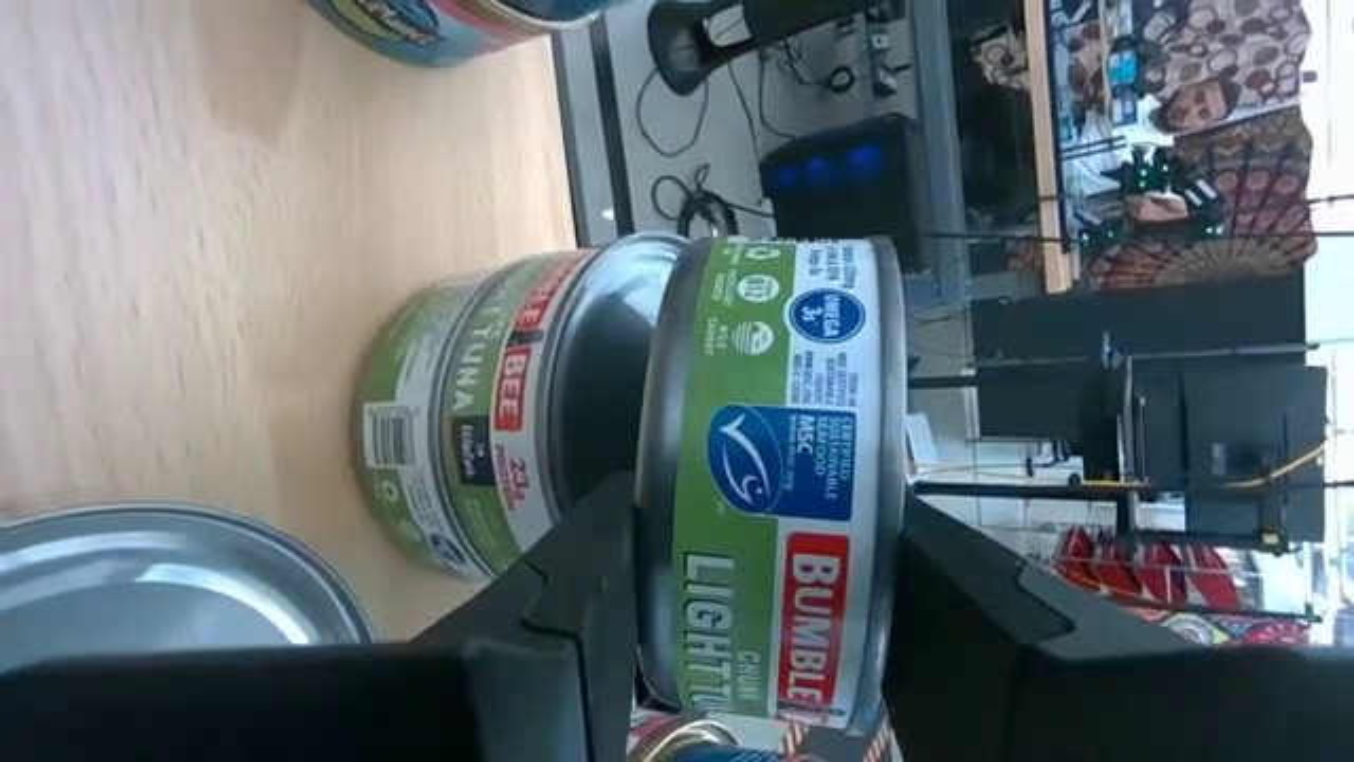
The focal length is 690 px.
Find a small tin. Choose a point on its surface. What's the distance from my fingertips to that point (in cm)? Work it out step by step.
Where the fingertips would meet: pixel (752, 501), depth ≈ 10.9 cm
Small tin: pixel (769, 500), depth ≈ 8.3 cm
Forward = object depth − fingertip depth = 8.3 − 10.9 = -2.6 cm
Right of the fingertips ≈ -0.1 cm
Down from the fingertips ≈ -0.4 cm
Distance = √(forward² + right² + down²) = √((-2.6)² + (-0.1)² + (-0.4)²) = 2.6 cm
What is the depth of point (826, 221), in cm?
217.3
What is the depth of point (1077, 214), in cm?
209.5
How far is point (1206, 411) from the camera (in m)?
2.10
